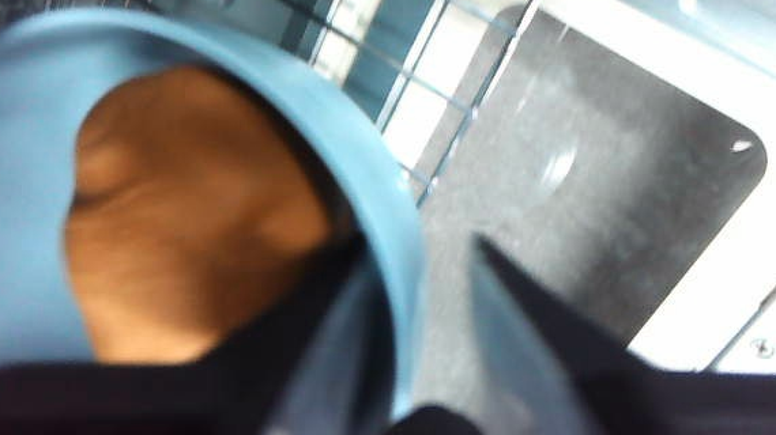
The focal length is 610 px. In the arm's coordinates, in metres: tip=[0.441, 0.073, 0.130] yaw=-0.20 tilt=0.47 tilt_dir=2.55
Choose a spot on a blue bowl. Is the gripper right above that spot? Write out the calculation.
Blue bowl: at (388, 214)
Where the gripper would land: (424, 246)
Gap right in the image ≈ 0.001 m
Gap up in the image ≈ 0.014 m
Image right, in the arm's axes = (cos(yaw), sin(yaw)) = (cos(-0.20), sin(-0.20)) = (0.980, -0.199)
Image up, in the arm's axes = (-sin(yaw), cos(yaw)) = (0.199, 0.980)
Move = gap right × image right + gap up × image up = 0.001 × (0.980, -0.199) + 0.014 × (0.199, 0.980) = (0.004, 0.014) m
Target = tip + move = (0.441, 0.073) + (0.004, 0.014) = (0.445, 0.087) m
Distance to move = √(0.004² + 0.014²) = 0.015 m
Lined up (within 0.02 m)? 0.015 < 0.02, so yes
